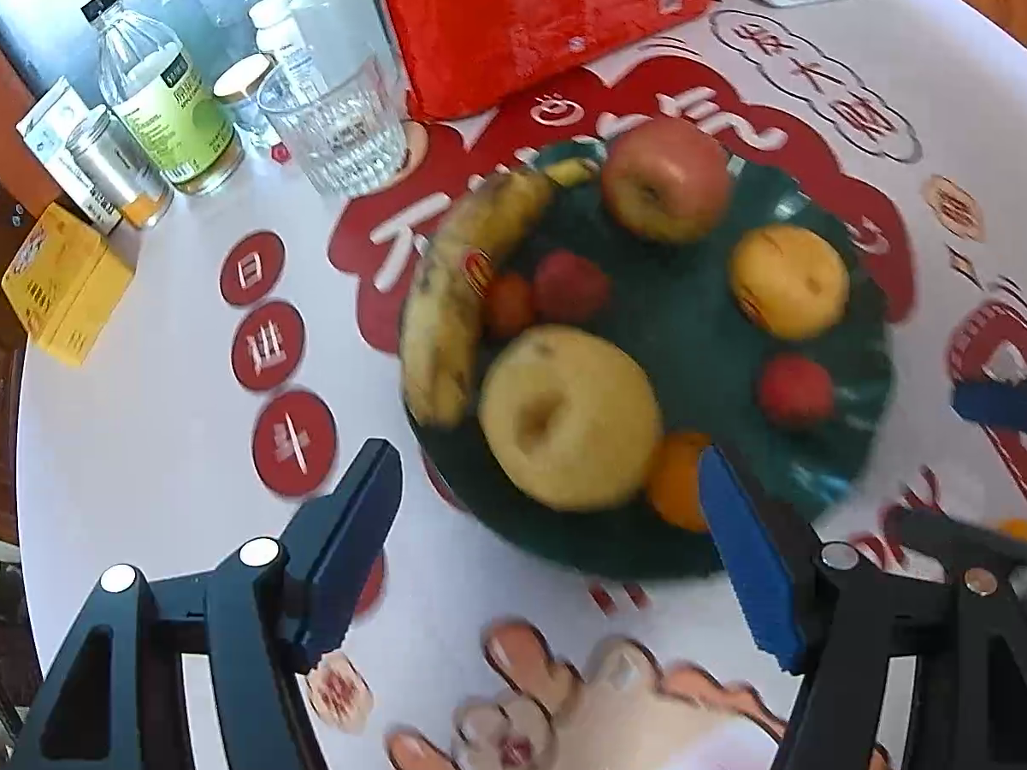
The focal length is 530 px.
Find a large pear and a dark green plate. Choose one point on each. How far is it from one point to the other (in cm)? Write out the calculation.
Large pear: pixel (567, 419), depth ≈ 18.3 cm
Dark green plate: pixel (863, 403), depth ≈ 20.9 cm
Difference in the image plane ≈ 13.9 cm
Depth difference = 20.9 - 18.3 = 2.6 cm
Straight-line distance = sqrt(difference in the image plane^2 + depth difference^2) = sqrt(13.9^2 + 2.6^2) = 14.1 cm
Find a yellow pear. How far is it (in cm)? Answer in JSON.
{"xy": [789, 269], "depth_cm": 21.1}
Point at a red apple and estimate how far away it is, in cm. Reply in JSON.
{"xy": [666, 180], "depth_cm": 23.9}
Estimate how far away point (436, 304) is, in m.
0.226
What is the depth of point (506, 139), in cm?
34.5
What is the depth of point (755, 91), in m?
0.347
